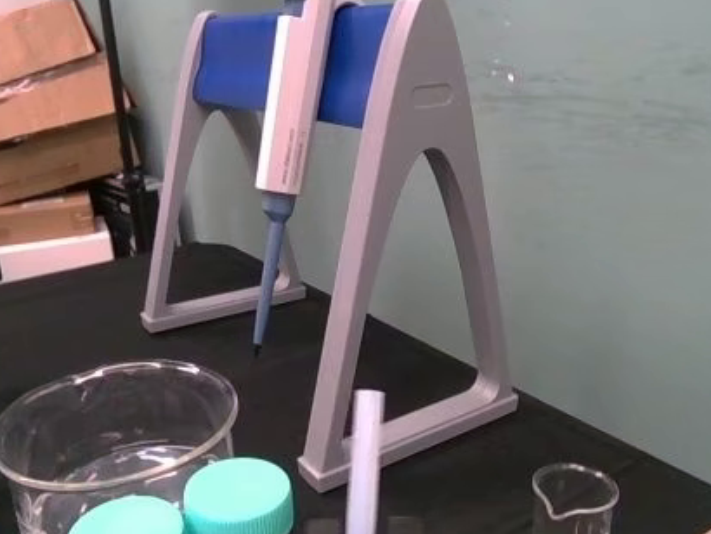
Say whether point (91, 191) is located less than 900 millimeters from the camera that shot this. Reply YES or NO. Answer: NO
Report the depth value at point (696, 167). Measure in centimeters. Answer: About 64.0 centimeters.
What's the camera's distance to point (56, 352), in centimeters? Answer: Somewhere near 58.4 centimeters.
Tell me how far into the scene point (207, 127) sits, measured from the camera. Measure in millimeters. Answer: Estimated at 1563 millimeters.
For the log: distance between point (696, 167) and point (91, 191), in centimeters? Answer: I'd say 166.7 centimeters.
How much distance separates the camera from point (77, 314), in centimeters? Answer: Estimated at 66.2 centimeters.
